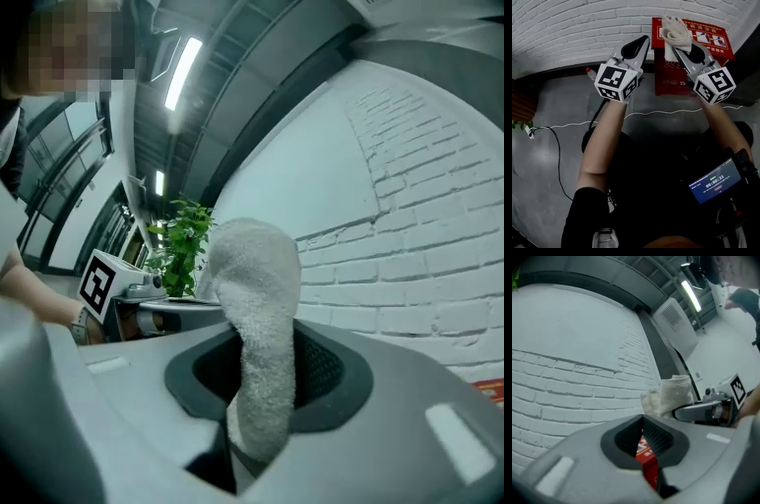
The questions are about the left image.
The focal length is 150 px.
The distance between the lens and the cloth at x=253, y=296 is 86 mm.
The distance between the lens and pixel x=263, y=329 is 76 mm.
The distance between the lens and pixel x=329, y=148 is 599 mm.
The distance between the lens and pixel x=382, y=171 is 334 mm.
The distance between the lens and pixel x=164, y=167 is 3367 mm.
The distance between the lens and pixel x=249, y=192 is 1413 mm.
